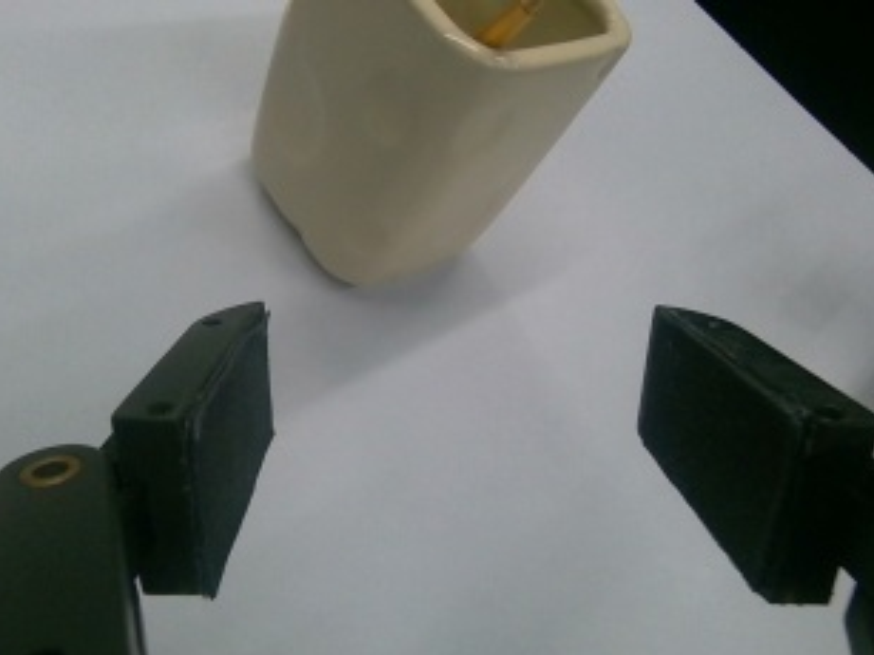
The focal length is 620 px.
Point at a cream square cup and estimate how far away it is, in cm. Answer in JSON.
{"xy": [414, 121], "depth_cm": 16.6}
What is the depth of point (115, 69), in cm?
24.8
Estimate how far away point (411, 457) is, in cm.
21.3
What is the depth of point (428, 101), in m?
0.160
